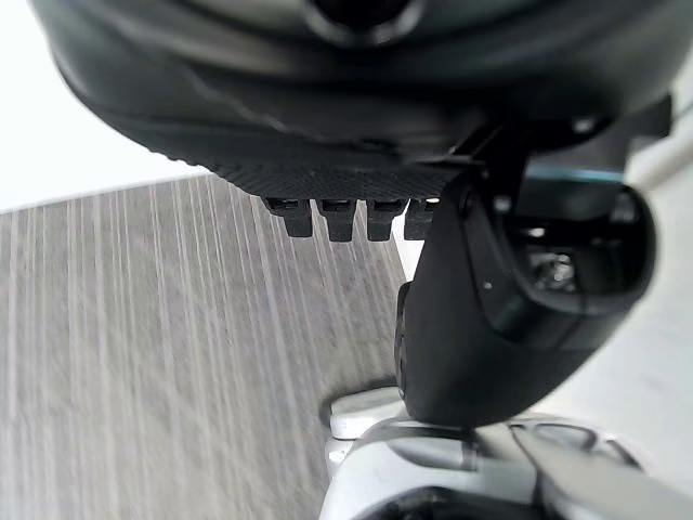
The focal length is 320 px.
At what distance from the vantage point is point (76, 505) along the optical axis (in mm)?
496

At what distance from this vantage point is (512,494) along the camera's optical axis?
2.68 inches

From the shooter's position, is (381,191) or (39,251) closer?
(381,191)

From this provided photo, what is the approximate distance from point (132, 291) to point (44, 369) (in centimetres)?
18.3

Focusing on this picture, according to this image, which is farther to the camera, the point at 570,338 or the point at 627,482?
the point at 627,482

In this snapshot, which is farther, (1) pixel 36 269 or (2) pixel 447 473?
(1) pixel 36 269

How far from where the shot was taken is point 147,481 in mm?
516

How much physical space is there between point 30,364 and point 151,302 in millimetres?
211

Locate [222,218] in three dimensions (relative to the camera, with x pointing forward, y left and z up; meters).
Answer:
(0.658, 0.283, 0.124)

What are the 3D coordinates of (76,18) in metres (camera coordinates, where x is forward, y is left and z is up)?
(0.040, 0.037, 0.034)

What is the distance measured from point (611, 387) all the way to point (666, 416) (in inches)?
1.55

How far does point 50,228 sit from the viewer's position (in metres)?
0.614

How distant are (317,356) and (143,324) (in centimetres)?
31.9

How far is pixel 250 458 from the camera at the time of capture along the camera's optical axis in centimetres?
54.0

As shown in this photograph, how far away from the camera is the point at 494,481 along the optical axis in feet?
0.230

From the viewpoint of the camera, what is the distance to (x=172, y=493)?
51.5 cm

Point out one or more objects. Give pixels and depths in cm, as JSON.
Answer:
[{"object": "grey wood-grain floor", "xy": [131, 347], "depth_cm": 57.0}]

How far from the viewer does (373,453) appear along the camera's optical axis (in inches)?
3.45
